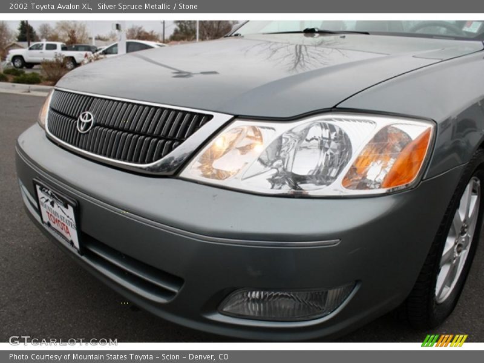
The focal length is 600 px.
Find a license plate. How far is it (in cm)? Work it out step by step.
Location: (58, 214)
Opposite edges: (37, 183), (78, 250)
Span in the image = √((78 - 37)² + (250 - 183)²) = 79 px
Physical span ≈ 22.2 cm
Distance = focal length × physical span / span in the image = 600 × 22.2 / 79 = 168.6 cm
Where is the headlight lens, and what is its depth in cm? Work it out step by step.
Location: (317, 156)
Opposite edges: (184, 169), (428, 150)
Span in the image = √((428 - 184)² + (169 - 150)²) = 245 px
Physical span ≈ 56.9 cm
Distance = focal length × physical span / span in the image = 600 × 56.9 / 245 = 139.3 cm
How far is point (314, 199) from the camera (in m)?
1.36
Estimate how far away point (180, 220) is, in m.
1.37
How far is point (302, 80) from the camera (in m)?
1.53
